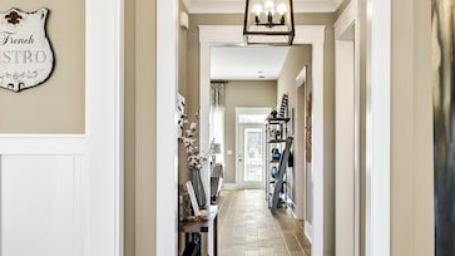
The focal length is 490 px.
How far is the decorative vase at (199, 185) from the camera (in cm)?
390.8
